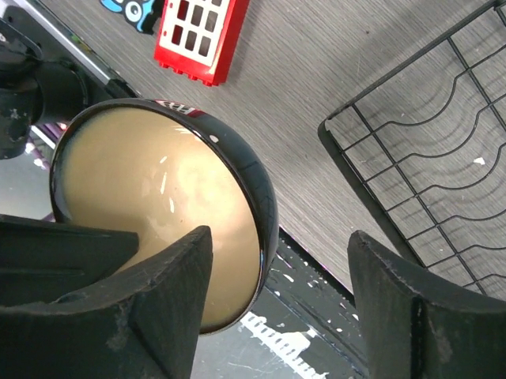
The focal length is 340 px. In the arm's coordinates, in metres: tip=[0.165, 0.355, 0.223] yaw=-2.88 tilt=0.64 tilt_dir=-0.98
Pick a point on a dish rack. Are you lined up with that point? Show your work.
Dish rack: pixel (491, 195)
Spot straight below the gripper: (279, 235)
Gap right in the picture ≈ 0.146 m
Gap up in the picture ≈ -0.026 m (as if seen from straight overhead; perspective puts the point's pixel above the landing spot)
Picture right, in the arm's axes = (cos(yaw), sin(yaw)) = (cos(-2.88), sin(-2.88)) = (-0.966, -0.259)
Picture up, in the arm's axes = (-sin(yaw), cos(yaw)) = (0.259, -0.966)
Move = gap right · picture right + gap up · picture up = 0.146 · (-0.966, -0.259) + (-0.026) · (0.259, -0.966) = (-0.148, -0.013) m
New position = tip + move = (0.165, 0.355) + (-0.148, -0.013) = (0.017, 0.342) m
Distance to move = √((-0.148)² + (-0.013)²) = 0.149 m
Lined up (within 0.02 m)? 0.149 ≥ 0.02, so no
